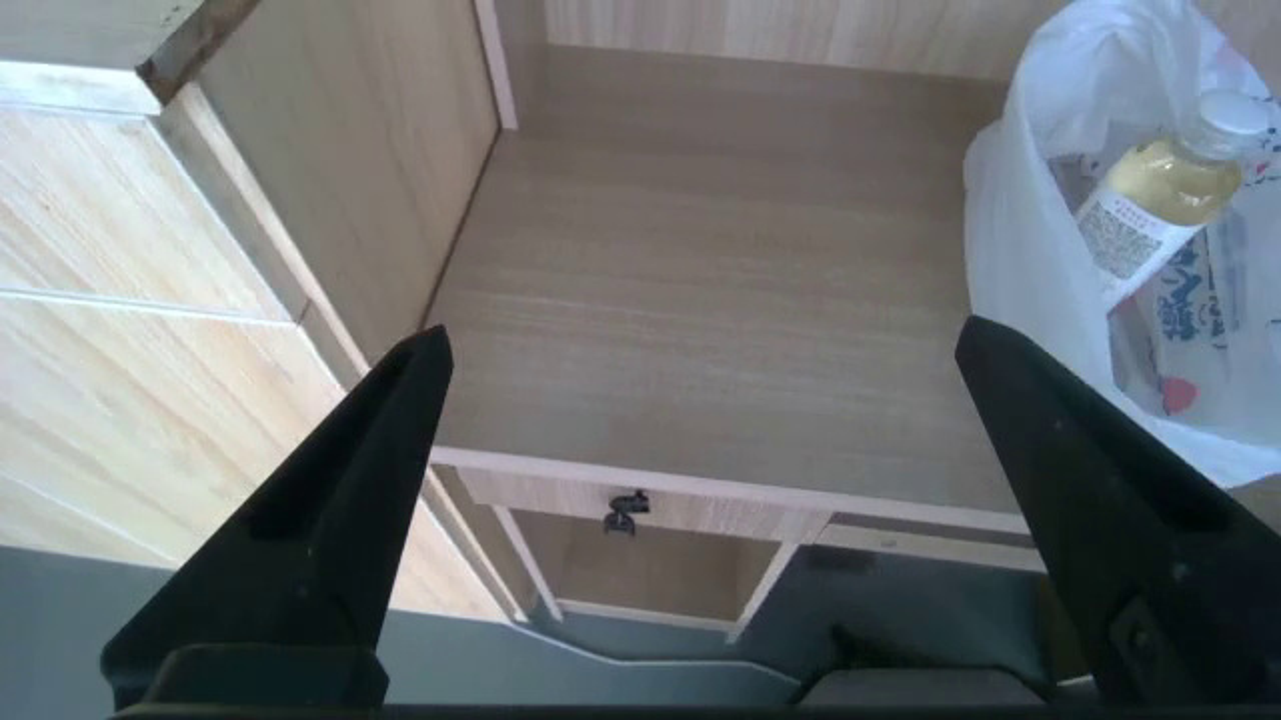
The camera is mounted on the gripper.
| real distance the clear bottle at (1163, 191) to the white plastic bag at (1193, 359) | 134 mm. |
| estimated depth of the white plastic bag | 445 mm. |
